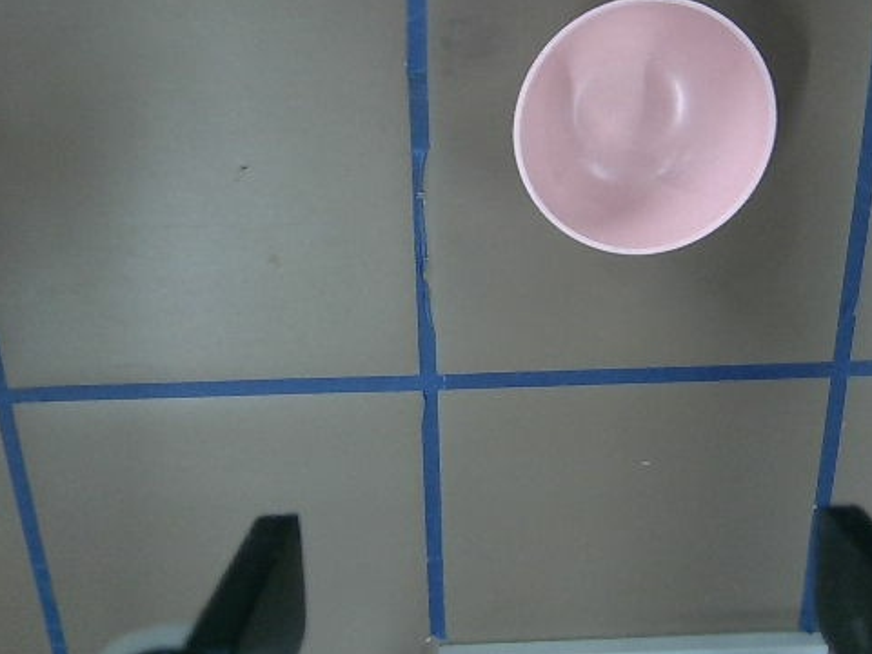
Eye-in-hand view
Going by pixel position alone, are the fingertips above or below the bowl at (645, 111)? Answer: below
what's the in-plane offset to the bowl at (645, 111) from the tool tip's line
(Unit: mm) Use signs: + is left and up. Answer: [-65, 88]
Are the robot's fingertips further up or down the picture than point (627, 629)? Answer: up
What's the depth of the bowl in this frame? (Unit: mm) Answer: 431
